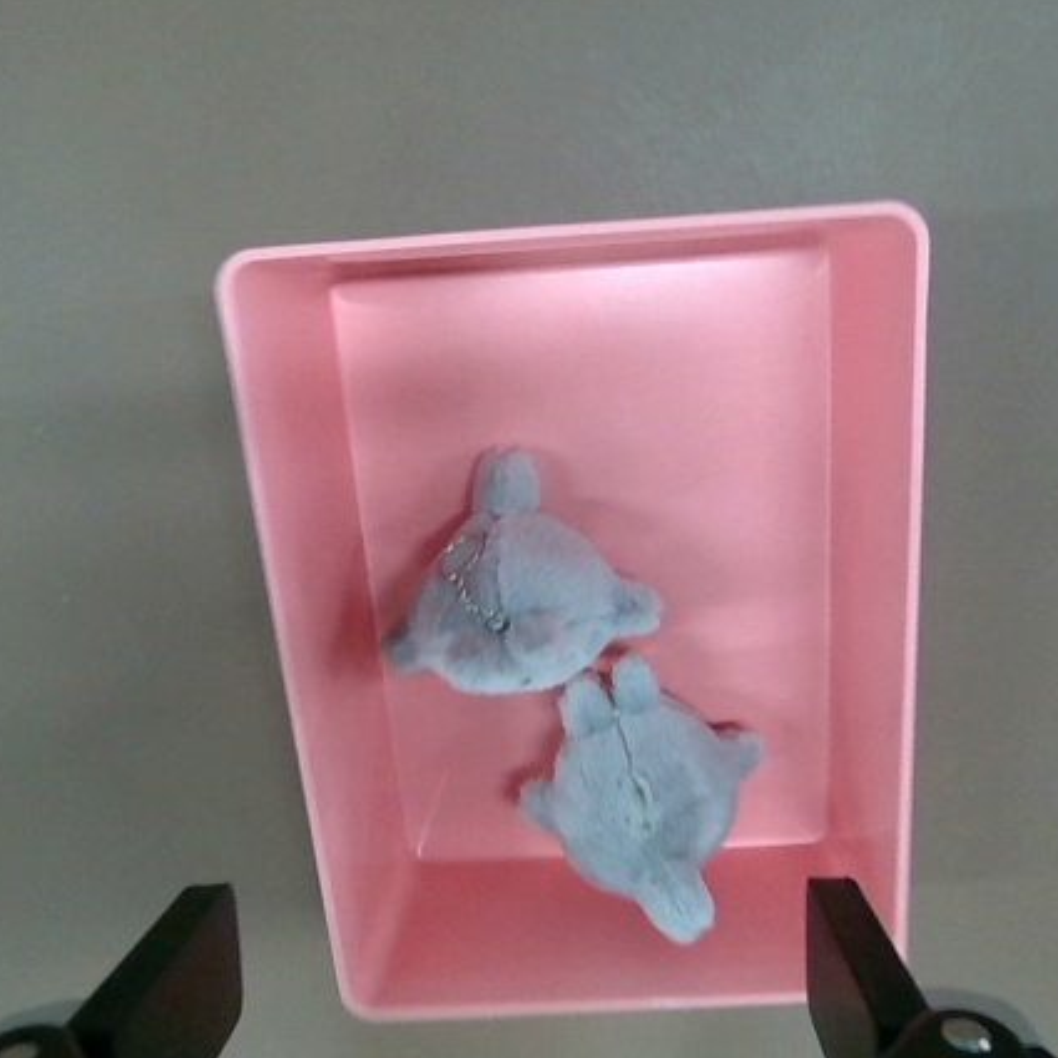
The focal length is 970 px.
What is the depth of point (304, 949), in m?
0.524
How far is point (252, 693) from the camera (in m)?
0.479
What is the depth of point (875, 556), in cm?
38.9
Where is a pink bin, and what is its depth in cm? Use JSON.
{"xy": [282, 593], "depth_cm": 36.8}
